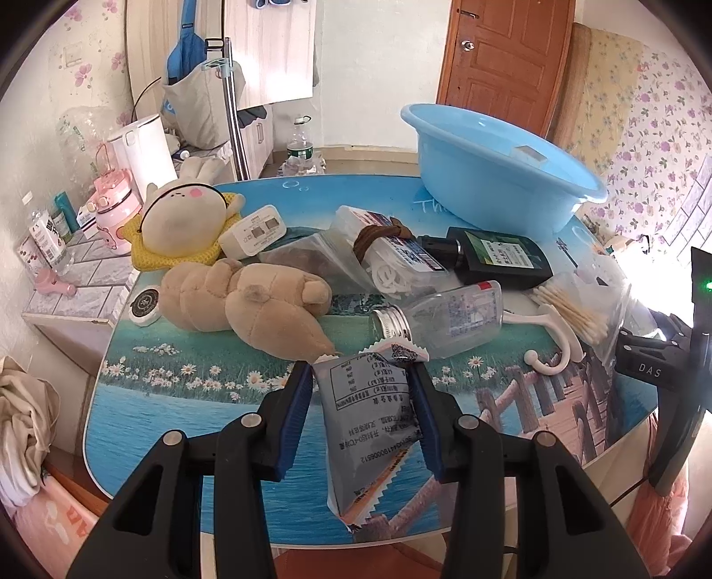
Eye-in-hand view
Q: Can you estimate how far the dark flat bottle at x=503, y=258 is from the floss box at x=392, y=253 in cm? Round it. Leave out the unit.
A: 10
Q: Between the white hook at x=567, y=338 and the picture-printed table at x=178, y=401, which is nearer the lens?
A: picture-printed table
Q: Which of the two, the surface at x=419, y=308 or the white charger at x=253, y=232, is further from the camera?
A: white charger at x=253, y=232
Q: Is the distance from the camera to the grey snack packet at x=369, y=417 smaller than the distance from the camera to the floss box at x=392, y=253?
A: yes
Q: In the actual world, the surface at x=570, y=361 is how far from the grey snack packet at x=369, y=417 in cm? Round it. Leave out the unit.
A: 17
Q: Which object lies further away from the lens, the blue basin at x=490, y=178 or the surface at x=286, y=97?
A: surface at x=286, y=97
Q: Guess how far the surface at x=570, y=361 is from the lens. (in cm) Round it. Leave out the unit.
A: 16
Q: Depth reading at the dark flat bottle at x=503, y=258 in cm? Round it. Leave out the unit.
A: 20
